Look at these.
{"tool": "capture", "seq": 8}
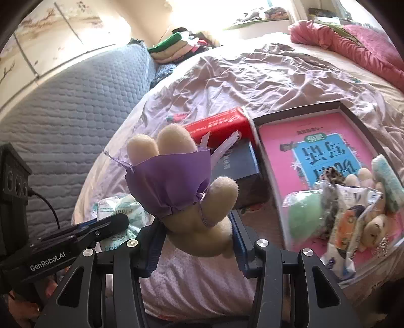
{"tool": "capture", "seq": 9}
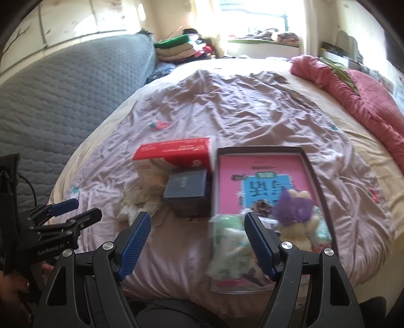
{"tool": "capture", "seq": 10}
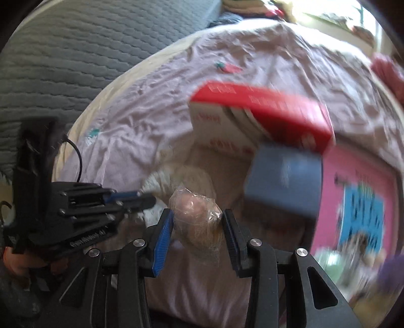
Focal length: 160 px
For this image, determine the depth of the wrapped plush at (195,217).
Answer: Around 4.1 in.
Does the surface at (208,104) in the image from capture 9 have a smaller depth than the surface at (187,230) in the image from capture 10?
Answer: No.
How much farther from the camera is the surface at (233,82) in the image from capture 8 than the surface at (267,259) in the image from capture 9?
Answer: 16.4 in.
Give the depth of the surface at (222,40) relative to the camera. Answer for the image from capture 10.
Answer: Around 16.5 in.
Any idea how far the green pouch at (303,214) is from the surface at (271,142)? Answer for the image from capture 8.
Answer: Around 6.4 in.
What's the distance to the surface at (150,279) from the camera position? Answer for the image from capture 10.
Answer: Around 6.0 in.
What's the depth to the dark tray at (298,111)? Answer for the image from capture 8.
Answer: Around 9.9 in.
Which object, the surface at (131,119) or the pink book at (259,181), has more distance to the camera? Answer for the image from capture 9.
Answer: The surface at (131,119).
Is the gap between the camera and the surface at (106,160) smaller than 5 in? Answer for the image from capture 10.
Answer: No.
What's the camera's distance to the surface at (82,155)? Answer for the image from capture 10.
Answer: Around 11.0 in.
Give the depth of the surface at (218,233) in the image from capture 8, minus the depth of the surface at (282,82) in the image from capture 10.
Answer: -7.2 in.
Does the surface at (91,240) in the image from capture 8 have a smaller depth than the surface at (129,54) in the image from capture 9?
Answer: Yes.
